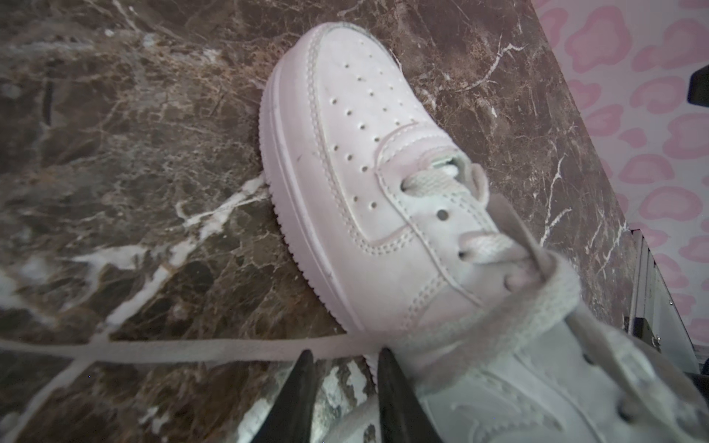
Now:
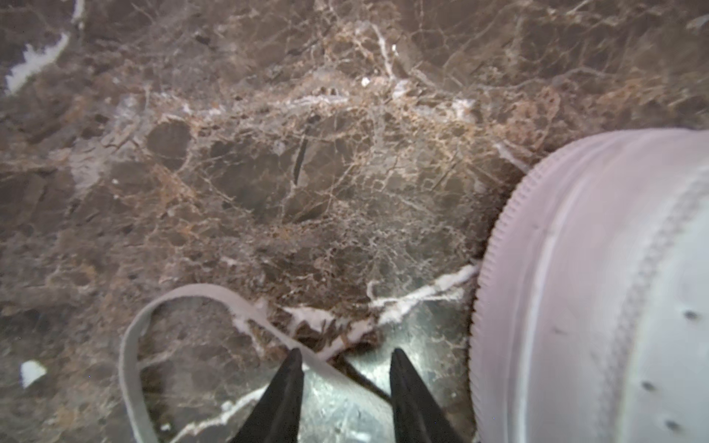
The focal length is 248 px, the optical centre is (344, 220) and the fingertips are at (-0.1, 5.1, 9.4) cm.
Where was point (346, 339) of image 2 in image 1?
[170, 266]
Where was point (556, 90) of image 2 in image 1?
[279, 45]
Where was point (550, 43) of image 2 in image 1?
[262, 16]
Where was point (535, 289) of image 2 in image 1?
[282, 146]
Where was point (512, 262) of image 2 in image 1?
[269, 143]
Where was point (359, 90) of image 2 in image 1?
[104, 39]
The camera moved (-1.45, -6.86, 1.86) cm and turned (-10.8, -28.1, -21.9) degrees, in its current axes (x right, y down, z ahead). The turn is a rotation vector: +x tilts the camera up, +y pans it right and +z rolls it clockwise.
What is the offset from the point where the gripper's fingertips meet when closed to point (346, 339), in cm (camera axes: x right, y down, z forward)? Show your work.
Same point in image 1: (170, 266)
Lens distortion: small
Corrected for the turn = (170, 266) rotated by (10.8, 28.1, 21.9) degrees = (316, 180)
Shift in y = 180 − 339 = -159 px
Pixels from centre = 180 − 220 = -40 px
Depth = (focal length × move down − pixels from centre × move ahead) ÷ shift = (248 × (-6.86) − (-40) × 1.86) ÷ (-159) = (-1701.28 − (-74.4)) ÷ (-159) = -1626.88 ÷ (-159) = 10.2 cm
Right of the camera ≈ 0.1 cm
Down from the camera ≈ 4.6 cm
From the fingertips = (right, down, depth) − fingertips = (0.1, 4.6, 10.2) − (-0.1, 5.1, 9.4) = (0.2, -0.5, 0.8) cm
Between the fingers? maybe
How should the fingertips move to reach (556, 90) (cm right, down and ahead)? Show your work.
Same point in image 1: (279, 45)
Lens distortion: small, but non-square pixels can throw off triangulation
Depth ≈ 10.1 cm
Right of the camera ≈ 8.7 cm
Down from the camera ≈ -5.0 cm
From the fingertips = (right, down, depth) − fingertips = (8.7, -5.0, 10.1) − (-0.1, 5.1, 9.4) = (8.8, -10.1, 0.7) cm
Between the fingers? no
